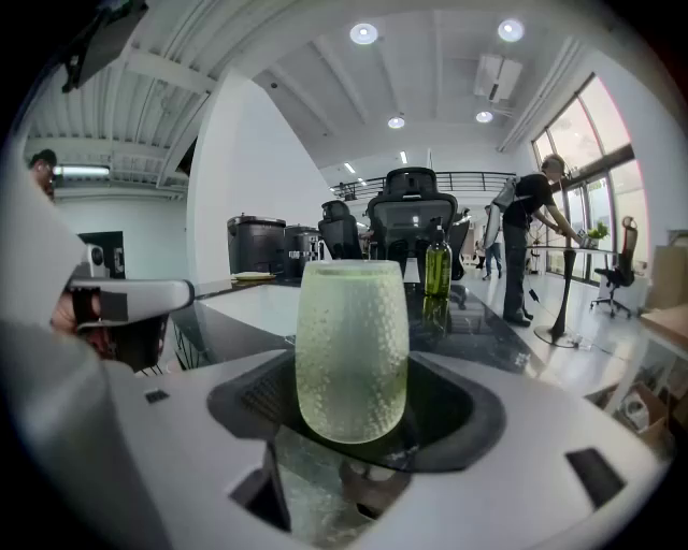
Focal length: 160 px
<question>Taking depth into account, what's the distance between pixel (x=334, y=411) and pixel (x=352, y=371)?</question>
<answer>They're about 1.2 inches apart.</answer>
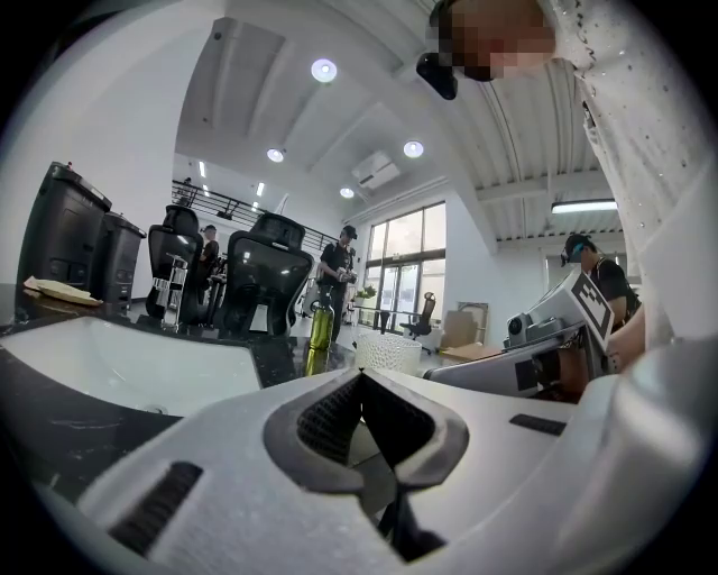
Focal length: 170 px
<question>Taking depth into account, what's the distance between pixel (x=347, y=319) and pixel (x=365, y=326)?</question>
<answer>They're about 26.3 inches apart.</answer>
